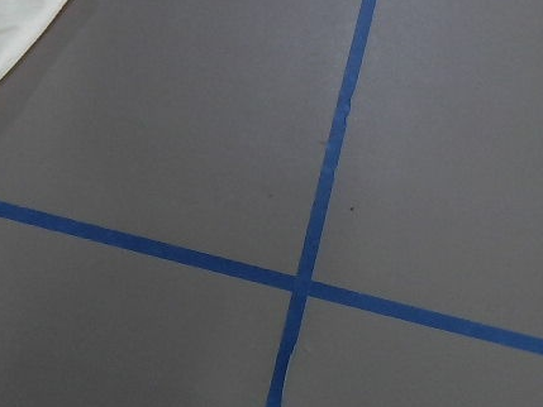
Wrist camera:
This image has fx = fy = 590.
**How far does the camera sit from the spot at pixel column 105, row 392, in cm?**
35.9 cm

**So how far away from us is the spot at pixel column 399, row 252 in this picture, in cm?**
38.8 cm

**In this picture, how far from the camera is the spot at pixel column 290, row 212, in cm?**
38.6 cm

**Along the viewing direction, how far away is the spot at pixel column 339, row 328, in cm?**
37.7 cm

**Tell me how far into the scene the spot at pixel column 329, row 290 sits, measured from the camera. Measure in cm.**
38.0 cm

